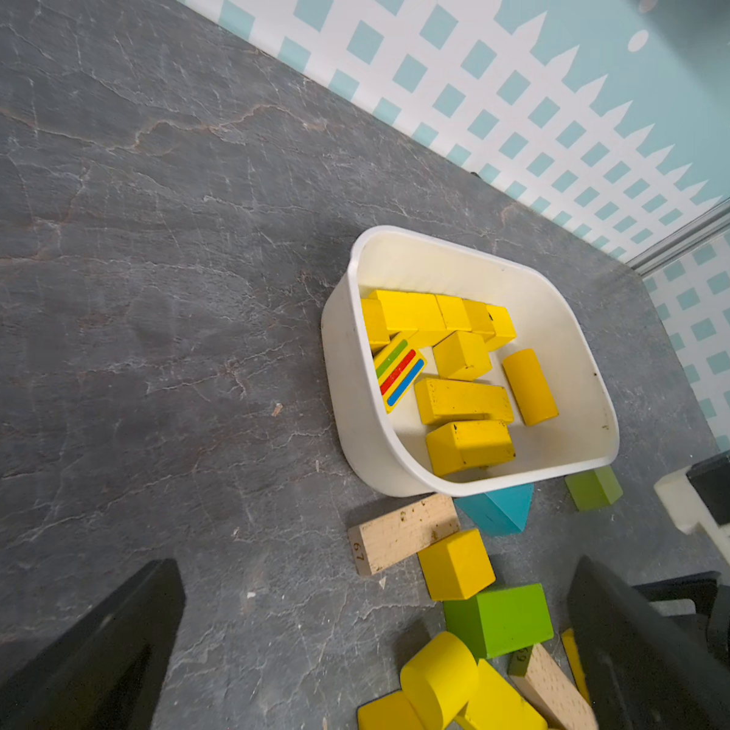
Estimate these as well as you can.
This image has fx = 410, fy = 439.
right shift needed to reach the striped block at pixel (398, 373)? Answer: Yes.
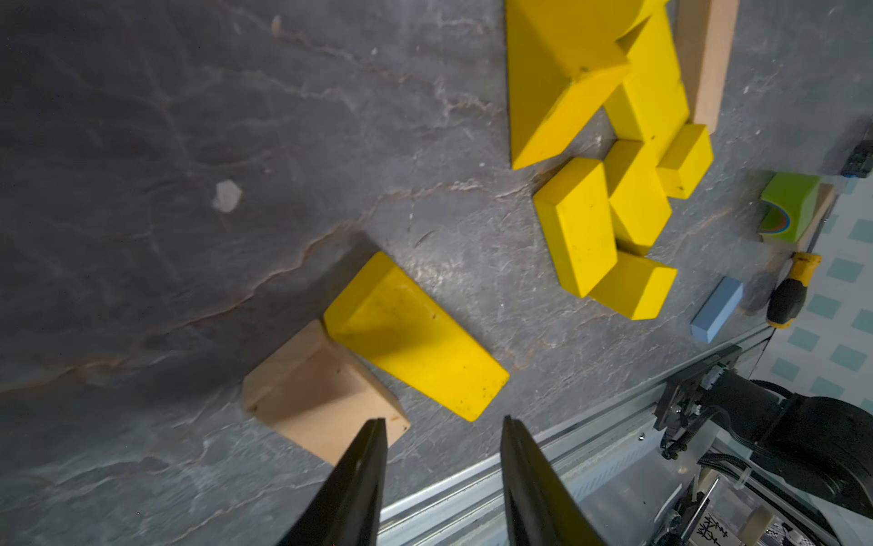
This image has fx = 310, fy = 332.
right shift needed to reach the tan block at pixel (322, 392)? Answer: No.
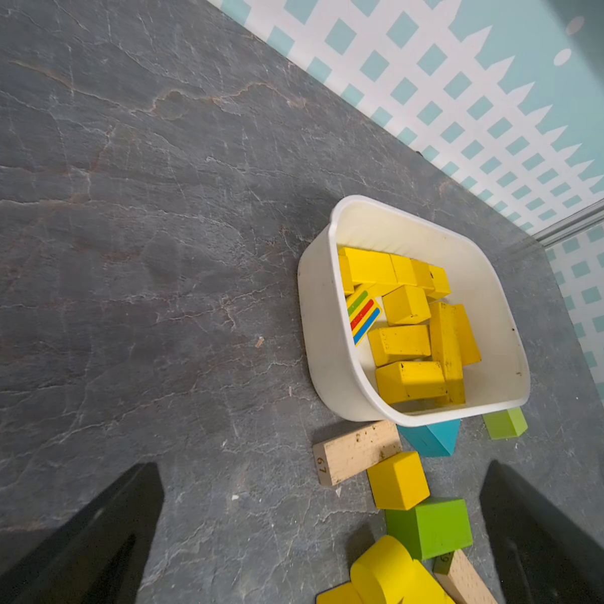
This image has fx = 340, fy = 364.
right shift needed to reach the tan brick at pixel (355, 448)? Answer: Yes.
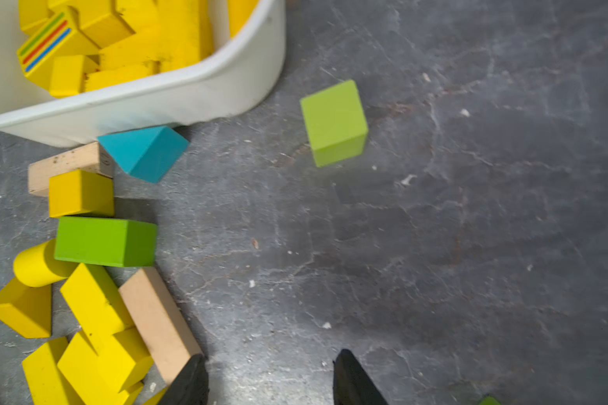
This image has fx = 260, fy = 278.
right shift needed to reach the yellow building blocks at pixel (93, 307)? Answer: No.
